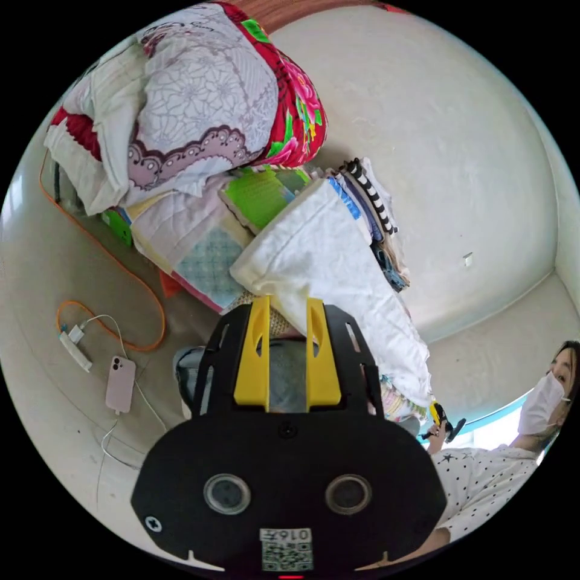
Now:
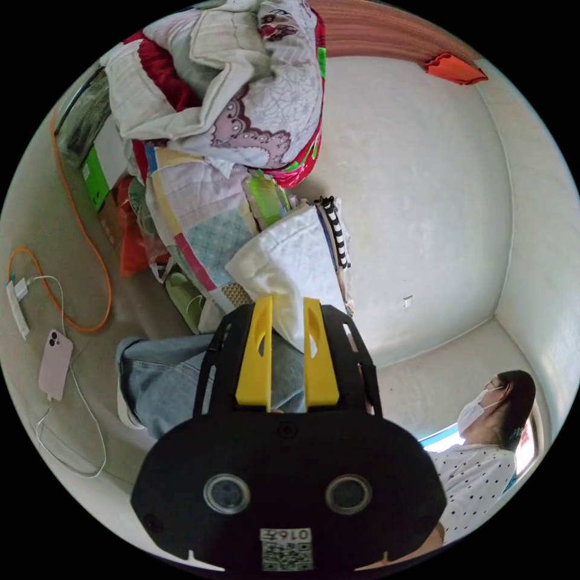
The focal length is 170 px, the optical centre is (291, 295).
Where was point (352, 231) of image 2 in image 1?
[392, 190]
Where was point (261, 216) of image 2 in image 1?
[250, 221]
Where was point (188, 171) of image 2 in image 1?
[158, 211]
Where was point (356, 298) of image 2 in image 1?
[412, 264]
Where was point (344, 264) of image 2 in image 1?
[389, 229]
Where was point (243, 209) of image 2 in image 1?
[225, 223]
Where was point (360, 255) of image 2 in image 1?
[408, 215]
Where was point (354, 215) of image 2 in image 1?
[389, 172]
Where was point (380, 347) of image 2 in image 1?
[445, 314]
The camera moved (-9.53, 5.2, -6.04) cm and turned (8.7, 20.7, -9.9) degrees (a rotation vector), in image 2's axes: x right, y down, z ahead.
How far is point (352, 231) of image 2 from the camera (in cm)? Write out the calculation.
Same point in image 1: (392, 190)
Lens distortion: too large to triangulate
Estimated depth ≈ 121.0 cm
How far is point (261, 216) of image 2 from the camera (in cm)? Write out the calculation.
Same point in image 1: (250, 221)
Lens distortion: small
With the camera's turn undone = (250, 221) rotated by (-8.7, -20.7, 9.9) degrees = (194, 230)
Shift in x = 194 − 261 = -67 px
Pixels from centre = 194 − 291 = -97 px
Depth = (focal length × move right − pixels from centre × move ahead) ÷ shift = (170 × (-9.53) − (-97) × (-6.04)) ÷ (-67) = (-1620.1 − 585.88) ÷ (-67) = -2205.98 ÷ (-67) = 32.9 cm
